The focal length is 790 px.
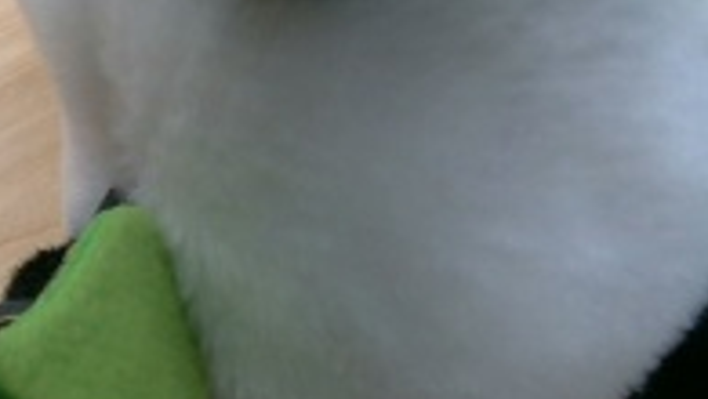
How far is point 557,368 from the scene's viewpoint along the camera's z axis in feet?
0.225

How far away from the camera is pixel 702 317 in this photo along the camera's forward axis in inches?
2.91

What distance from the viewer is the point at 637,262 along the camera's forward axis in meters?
0.066

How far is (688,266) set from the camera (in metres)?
0.068

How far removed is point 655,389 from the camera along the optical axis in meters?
0.078
